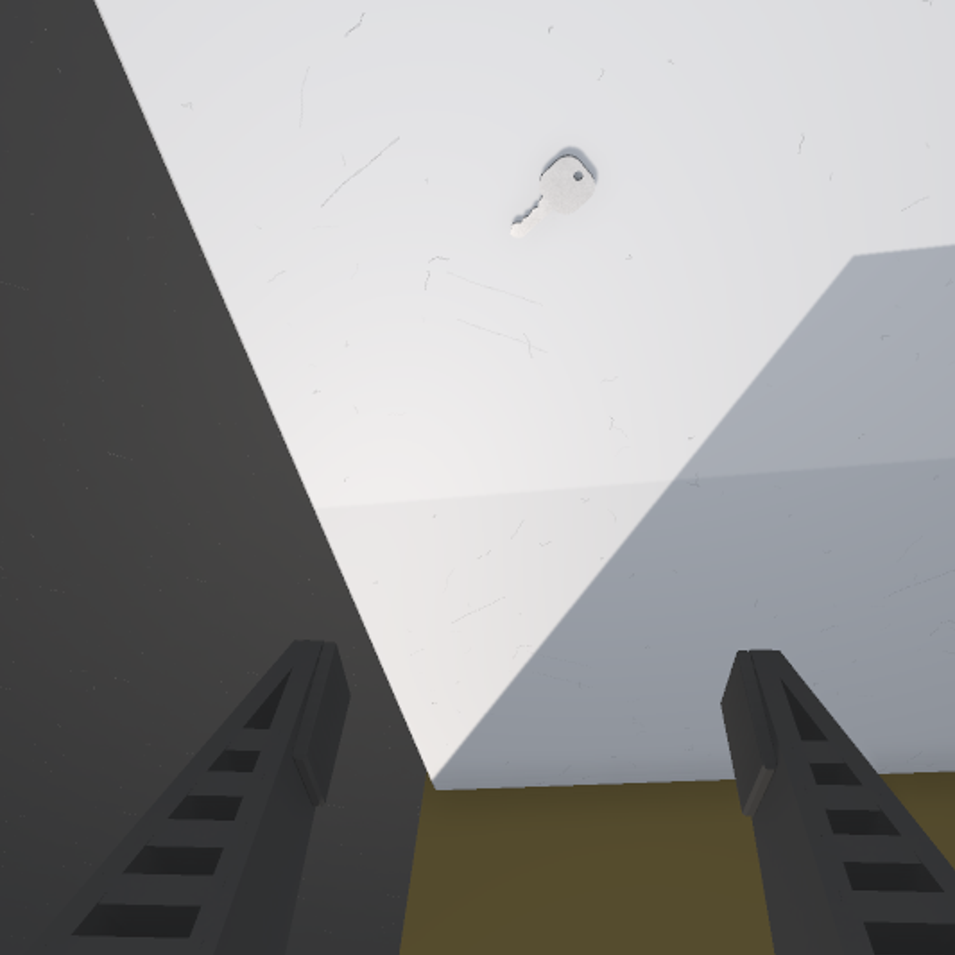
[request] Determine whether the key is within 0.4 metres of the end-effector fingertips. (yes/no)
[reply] yes
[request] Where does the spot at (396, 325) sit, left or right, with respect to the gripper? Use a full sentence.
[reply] For alignment with the spot at (396, 325), the direction of travel is left.
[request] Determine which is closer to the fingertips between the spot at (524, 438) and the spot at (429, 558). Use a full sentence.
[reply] When the spot at (524, 438) and the spot at (429, 558) are compared by distance to the fingertips, the closer is the spot at (524, 438).
